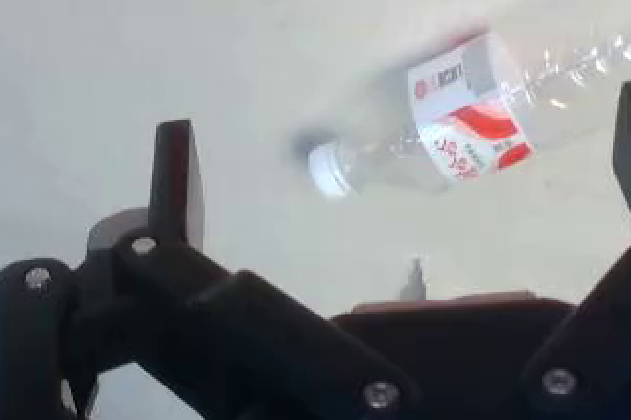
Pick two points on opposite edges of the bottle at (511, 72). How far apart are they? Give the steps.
Actual size ≈ 7.7 cm
Edges: (489, 21), (545, 148)
Size in pixels = sqrt((545 - 489)^2 + (148 - 21)^2) = 139 px
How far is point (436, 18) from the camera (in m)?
0.634
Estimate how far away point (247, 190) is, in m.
0.733
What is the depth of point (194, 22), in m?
0.634
